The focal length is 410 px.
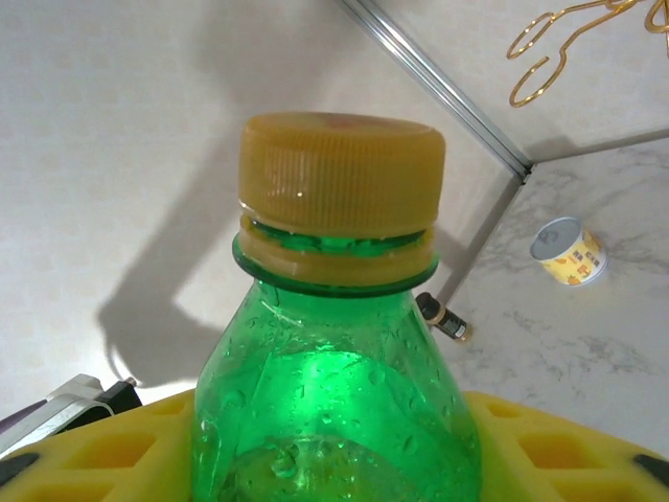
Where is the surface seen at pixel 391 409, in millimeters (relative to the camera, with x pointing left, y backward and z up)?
(-10, -70, -27)

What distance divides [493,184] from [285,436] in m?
0.910

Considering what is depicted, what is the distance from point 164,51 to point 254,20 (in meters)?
0.160

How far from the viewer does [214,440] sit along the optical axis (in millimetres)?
72

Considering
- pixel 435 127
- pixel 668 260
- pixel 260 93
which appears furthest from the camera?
pixel 435 127

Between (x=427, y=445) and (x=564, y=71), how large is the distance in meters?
0.717

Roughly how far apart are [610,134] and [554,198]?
0.130 meters

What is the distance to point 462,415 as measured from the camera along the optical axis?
0.254 ft

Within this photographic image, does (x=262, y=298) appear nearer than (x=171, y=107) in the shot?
Yes

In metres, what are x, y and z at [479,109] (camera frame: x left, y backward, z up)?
(-0.292, -0.825, 0.293)

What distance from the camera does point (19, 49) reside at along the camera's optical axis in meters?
0.570

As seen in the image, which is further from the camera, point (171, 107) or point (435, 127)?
point (435, 127)

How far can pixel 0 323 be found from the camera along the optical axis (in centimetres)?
57.8

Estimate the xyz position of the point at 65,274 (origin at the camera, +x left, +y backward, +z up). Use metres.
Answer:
(0.400, -0.607, -0.030)

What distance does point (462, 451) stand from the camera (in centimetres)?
7.4

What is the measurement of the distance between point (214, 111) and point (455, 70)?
1.475ft

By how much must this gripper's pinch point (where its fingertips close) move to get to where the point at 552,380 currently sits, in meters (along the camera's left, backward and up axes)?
(-0.268, -0.409, -0.119)

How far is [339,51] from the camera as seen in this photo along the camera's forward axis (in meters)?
0.754

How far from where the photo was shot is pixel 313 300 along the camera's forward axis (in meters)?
0.071

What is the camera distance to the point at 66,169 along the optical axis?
1.966ft

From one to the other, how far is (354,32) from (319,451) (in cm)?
82.6

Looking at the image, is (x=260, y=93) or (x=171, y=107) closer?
(x=171, y=107)

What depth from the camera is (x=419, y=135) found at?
0.067m

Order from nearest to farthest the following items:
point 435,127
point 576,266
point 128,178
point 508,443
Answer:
point 508,443
point 576,266
point 128,178
point 435,127

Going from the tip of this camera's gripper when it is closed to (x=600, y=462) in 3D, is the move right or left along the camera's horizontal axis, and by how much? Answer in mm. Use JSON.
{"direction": "right", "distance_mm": 41}

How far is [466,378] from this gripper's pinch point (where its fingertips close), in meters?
0.586

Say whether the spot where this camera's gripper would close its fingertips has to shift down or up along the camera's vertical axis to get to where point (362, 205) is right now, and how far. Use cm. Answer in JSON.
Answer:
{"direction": "up", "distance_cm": 4.4}
